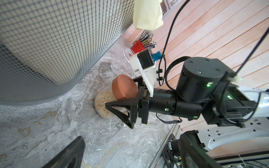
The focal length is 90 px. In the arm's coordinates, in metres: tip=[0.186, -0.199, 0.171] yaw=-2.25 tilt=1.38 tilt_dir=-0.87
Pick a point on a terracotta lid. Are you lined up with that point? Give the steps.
Terracotta lid: pixel (124, 87)
Spot straight below the gripper: (70, 165)
Offset right in the image ≈ 0.025 m
Offset up in the image ≈ 0.128 m
Image right, in the arm's axes = (cos(yaw), sin(yaw)) = (cos(-2.25), sin(-2.25)) = (-0.628, -0.778)
Image up, in the arm's axes = (-sin(yaw), cos(yaw)) = (0.778, -0.628)
Move = offset right * image right + offset up * image up = 0.025 * (-0.628, -0.778) + 0.128 * (0.778, -0.628) = (0.084, -0.100) m
New position = tip + move = (0.186, -0.199) + (0.084, -0.100) = (0.270, -0.299) m
Distance to move = sqrt(0.084^2 + (-0.100)^2) = 0.131 m
Lined up (within 0.02 m)? 0.131 >= 0.02, so no
